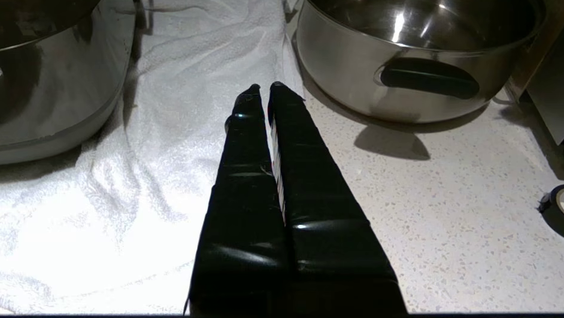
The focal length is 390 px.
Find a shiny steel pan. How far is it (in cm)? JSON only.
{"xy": [418, 21], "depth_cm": 44.6}
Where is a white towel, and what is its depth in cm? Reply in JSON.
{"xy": [191, 75], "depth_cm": 41.4}
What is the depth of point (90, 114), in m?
0.32
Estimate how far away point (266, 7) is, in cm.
48.3
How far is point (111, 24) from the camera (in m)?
0.33
